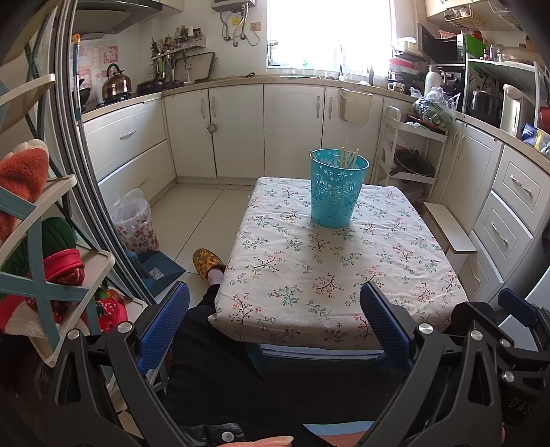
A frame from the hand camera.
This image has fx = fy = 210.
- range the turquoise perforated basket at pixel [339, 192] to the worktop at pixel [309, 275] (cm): 18.2
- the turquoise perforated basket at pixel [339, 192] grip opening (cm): 11.4
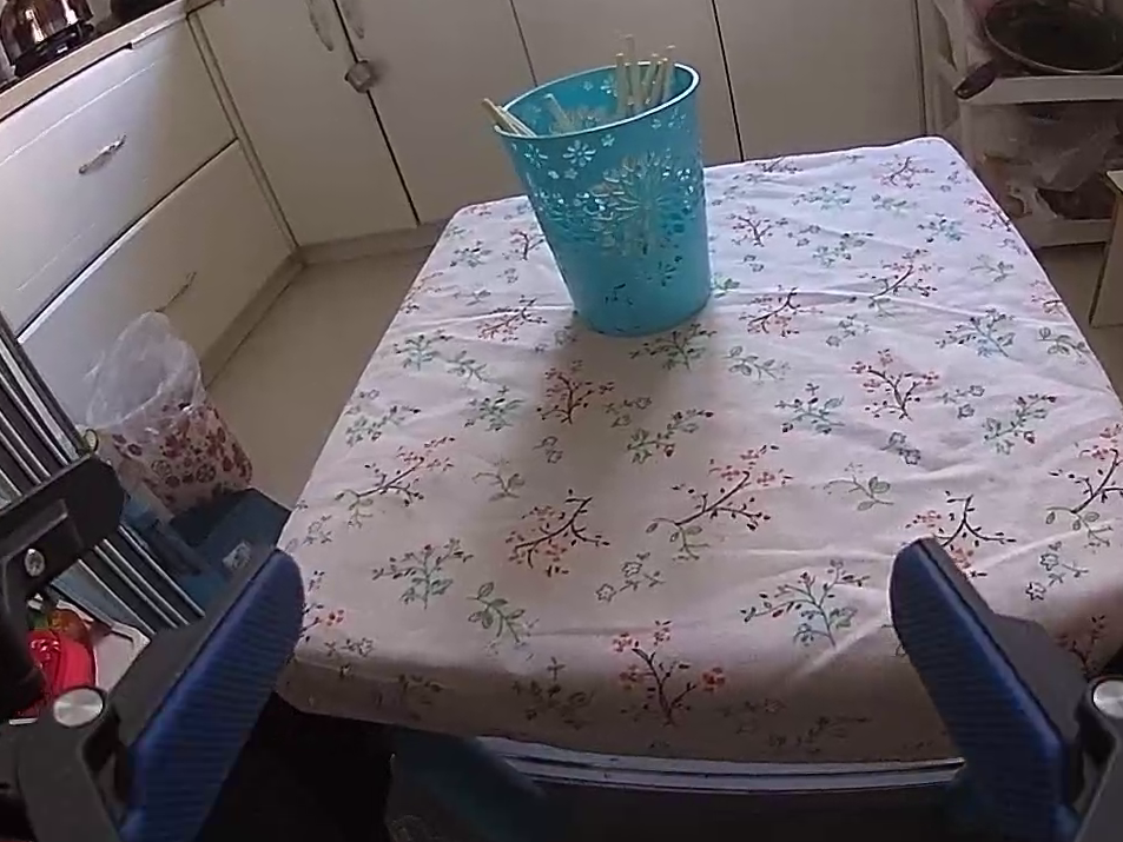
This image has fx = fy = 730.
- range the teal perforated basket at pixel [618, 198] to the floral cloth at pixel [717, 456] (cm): 16.3
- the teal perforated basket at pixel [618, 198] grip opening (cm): 11.3
